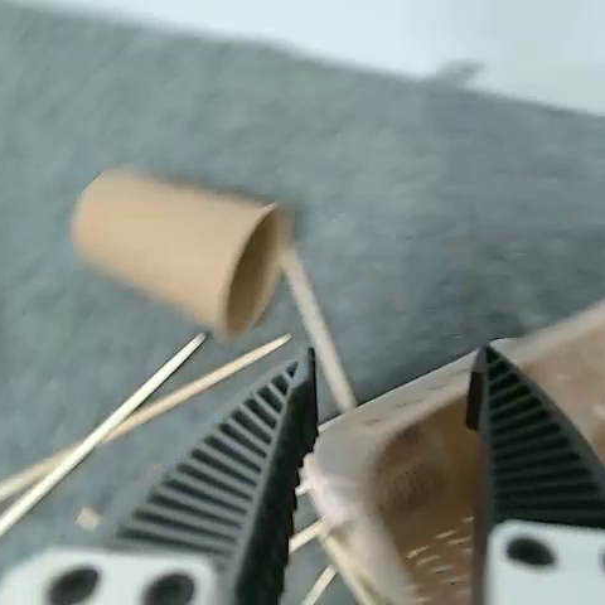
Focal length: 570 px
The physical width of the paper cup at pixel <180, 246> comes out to 2.4 in.
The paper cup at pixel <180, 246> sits 10.5 in from the camera.
